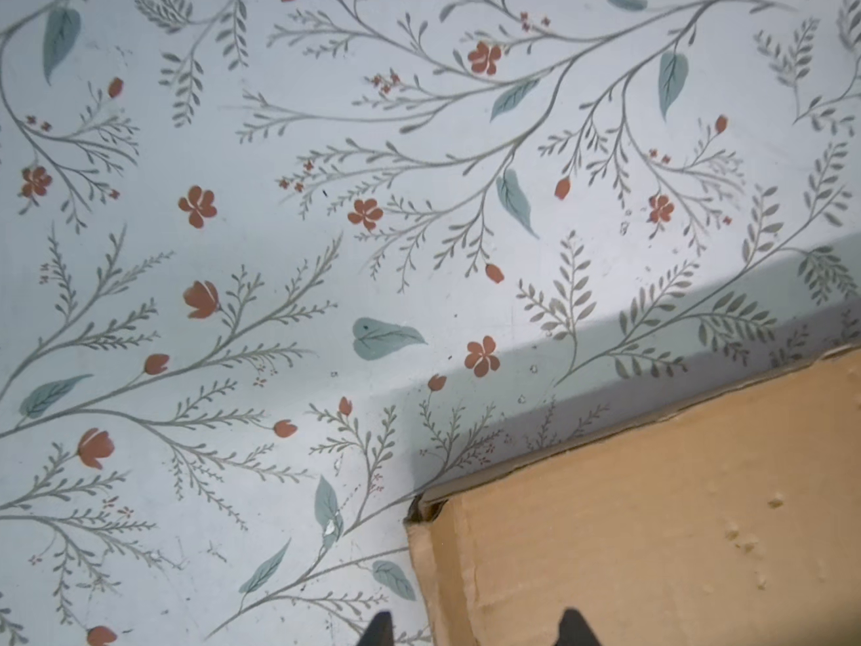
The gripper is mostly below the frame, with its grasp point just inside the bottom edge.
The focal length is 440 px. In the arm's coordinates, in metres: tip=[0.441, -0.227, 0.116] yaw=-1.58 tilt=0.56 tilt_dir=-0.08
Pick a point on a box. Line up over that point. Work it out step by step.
Box: pixel (790, 544)
Where the gripper would land: (460, 532)
Gap right in the picture ≈ 0.152 m
Gap up in the picture ≈ -0.009 m
Picture right, in the arm's axes = (cos(yaw), sin(yaw)) = (cos(-1.58), sin(-1.58)) = (-0.009, -1.000)
Picture up, in the arm's axes = (-sin(yaw), cos(yaw)) = (1.000, -0.009)
Move = gap right × picture right + gap up × picture up = 0.152 × (-0.009, -1.000) + (-0.009) × (1.000, -0.009) = (-0.010, -0.152) m
New position = tip + move = (0.441, -0.227) + (-0.010, -0.152) = (0.431, -0.379) m
Length of the move = √((-0.010)² + (-0.152)²) = 0.152 m
Lined up to begin with (within 0.02 m)? 0.152 ≥ 0.02, so no
